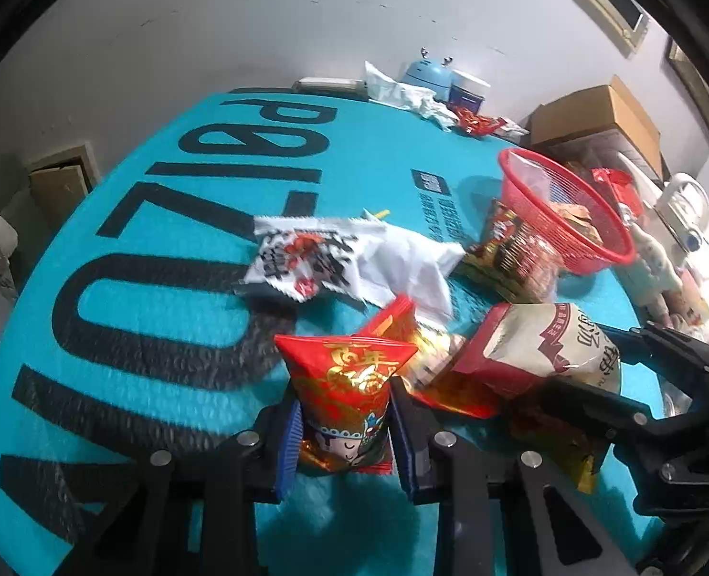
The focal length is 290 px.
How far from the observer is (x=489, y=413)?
12.1 cm

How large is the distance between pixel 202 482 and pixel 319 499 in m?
0.065

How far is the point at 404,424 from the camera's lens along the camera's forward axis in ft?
0.276

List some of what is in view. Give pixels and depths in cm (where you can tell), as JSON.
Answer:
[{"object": "teal table", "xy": [154, 296], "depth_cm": 14.4}, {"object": "cardboard box", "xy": [603, 119]}, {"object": "small red snack packet", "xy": [345, 391], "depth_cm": 9.0}]

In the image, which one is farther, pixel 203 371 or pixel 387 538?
pixel 203 371

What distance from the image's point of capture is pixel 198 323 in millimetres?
141

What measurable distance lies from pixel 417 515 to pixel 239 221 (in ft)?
0.683

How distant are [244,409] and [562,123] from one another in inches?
25.05

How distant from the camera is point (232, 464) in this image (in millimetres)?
61

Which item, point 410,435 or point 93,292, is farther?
point 93,292

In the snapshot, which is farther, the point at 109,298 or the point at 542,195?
the point at 542,195

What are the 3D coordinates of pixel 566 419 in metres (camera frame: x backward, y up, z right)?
(-0.087, -0.051, 0.087)

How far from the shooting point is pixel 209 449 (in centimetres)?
10.5

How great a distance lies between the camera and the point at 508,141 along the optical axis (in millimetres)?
482

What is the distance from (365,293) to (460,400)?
8.0 cm

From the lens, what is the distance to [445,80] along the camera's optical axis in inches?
15.65

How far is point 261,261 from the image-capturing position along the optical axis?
14.0cm

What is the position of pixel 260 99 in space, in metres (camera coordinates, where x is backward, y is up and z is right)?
(-0.363, 0.289, -0.137)
